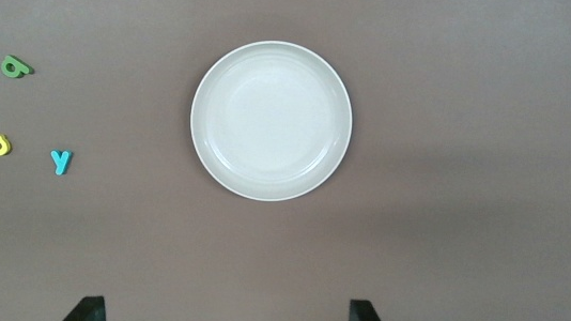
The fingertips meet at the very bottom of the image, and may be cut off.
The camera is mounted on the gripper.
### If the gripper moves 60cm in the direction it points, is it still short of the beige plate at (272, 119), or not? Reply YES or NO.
NO

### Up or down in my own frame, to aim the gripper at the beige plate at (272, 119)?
up

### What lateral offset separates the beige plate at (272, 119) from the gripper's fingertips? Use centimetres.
3.2cm right

